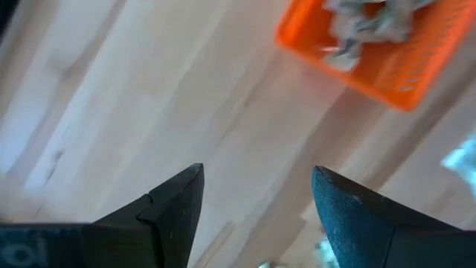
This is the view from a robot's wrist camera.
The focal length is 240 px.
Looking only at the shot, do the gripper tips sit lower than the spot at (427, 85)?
Yep.
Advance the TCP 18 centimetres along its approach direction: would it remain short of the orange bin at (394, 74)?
Nope.
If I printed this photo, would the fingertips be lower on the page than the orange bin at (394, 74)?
Yep.
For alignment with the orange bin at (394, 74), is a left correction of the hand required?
Nope.
